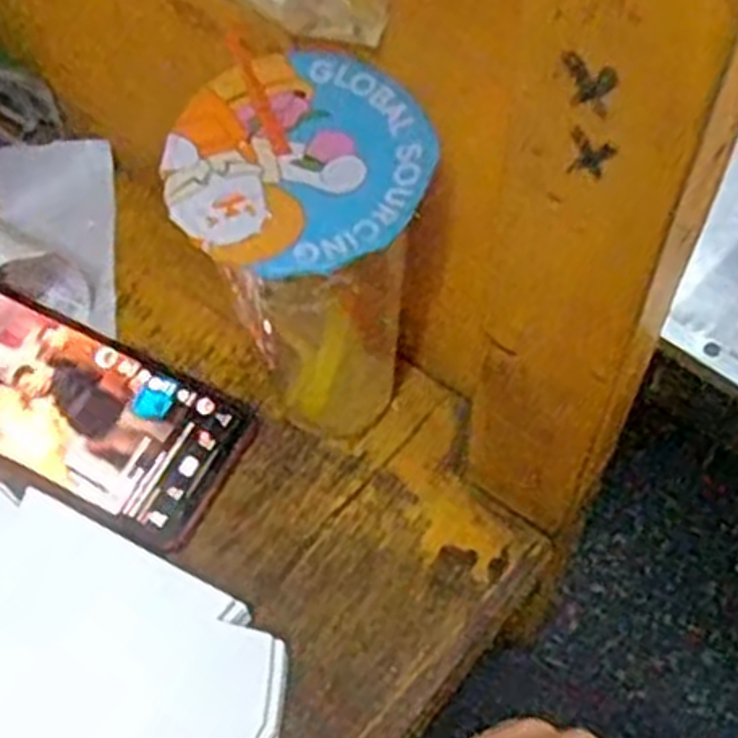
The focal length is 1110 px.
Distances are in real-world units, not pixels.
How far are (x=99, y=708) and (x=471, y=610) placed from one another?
0.162 m

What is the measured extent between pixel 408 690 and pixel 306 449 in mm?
119

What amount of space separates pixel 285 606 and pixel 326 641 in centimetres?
2.4

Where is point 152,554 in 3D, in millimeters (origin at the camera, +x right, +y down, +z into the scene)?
(-95, 81, 483)

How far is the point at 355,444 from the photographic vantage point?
51.5cm

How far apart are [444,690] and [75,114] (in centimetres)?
34.6

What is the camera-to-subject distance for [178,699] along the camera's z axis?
451 millimetres

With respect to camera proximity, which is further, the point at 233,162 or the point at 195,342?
the point at 195,342

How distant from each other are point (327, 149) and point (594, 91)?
0.402 ft

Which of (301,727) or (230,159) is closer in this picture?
(230,159)

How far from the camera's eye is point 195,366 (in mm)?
540

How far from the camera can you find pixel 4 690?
45.8 centimetres

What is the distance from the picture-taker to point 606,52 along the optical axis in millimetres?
262

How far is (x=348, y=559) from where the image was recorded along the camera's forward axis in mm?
492

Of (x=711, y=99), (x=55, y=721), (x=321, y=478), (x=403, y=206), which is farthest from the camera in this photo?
(x=321, y=478)

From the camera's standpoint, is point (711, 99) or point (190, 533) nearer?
point (711, 99)

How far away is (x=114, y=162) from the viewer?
0.580m

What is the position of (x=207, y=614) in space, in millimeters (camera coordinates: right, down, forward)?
(-69, 104, 468)

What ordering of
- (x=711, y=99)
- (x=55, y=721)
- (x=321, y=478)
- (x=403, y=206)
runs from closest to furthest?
(x=711, y=99) → (x=403, y=206) → (x=55, y=721) → (x=321, y=478)

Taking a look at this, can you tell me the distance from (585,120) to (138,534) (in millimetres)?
293

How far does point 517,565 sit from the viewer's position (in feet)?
1.611

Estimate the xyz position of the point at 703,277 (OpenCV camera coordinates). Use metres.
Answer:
(0.170, -0.047, 0.571)

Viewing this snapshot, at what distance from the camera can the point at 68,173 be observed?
58.6 centimetres
